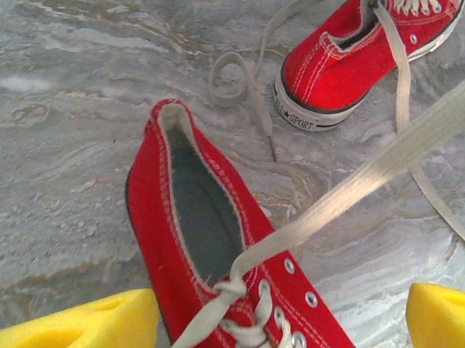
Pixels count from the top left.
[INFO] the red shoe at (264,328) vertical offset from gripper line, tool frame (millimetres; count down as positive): 48
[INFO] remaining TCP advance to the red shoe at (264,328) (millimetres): 33
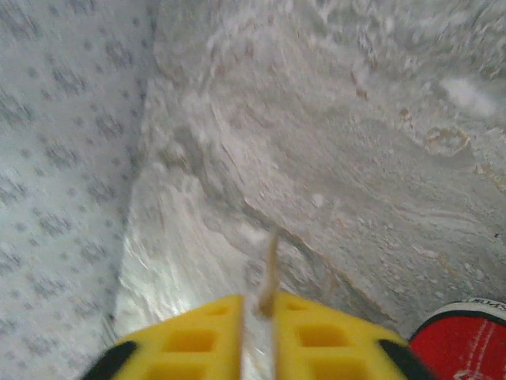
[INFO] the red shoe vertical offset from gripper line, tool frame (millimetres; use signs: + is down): 39
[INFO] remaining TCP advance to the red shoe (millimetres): 18
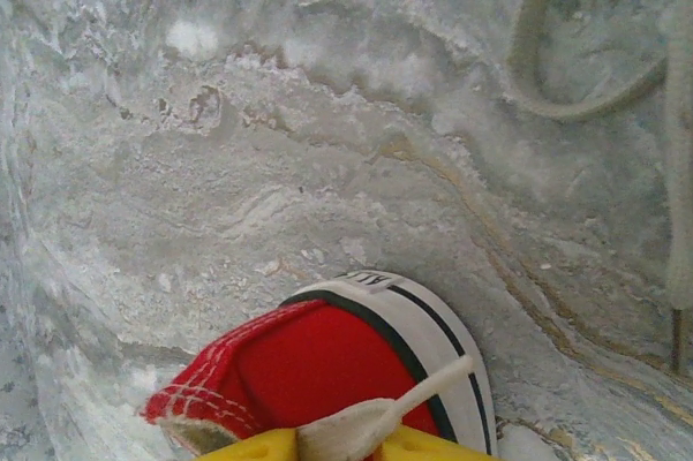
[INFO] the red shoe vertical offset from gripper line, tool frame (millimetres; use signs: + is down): -17
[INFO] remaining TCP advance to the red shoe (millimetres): 17
